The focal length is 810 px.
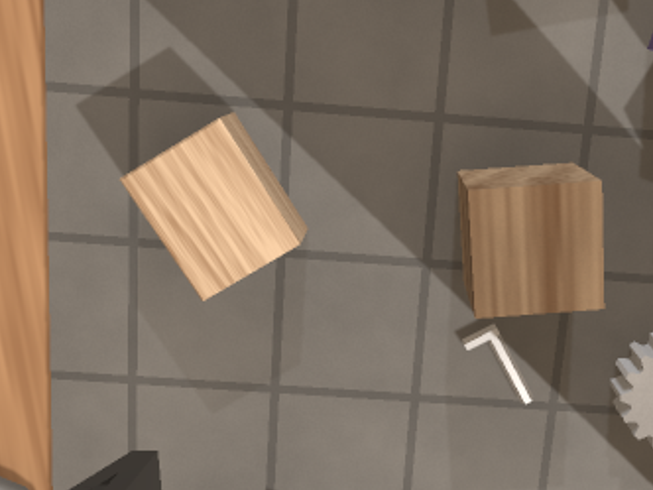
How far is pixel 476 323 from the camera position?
0.990ft

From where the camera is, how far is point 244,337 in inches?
12.21

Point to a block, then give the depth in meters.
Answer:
(217, 205), 0.271 meters

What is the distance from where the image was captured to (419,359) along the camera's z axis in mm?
307

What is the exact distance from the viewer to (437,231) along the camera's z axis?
295 millimetres

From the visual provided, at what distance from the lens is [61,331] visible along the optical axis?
1.033 feet

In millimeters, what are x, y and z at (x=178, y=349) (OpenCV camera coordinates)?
(-55, 39, 313)

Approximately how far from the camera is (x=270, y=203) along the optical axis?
0.885 feet

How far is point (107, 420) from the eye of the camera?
1.057ft

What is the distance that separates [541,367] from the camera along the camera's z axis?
0.304 m

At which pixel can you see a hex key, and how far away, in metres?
(502, 357), 0.299 metres

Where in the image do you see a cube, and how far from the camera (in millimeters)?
(532, 239), 250 millimeters
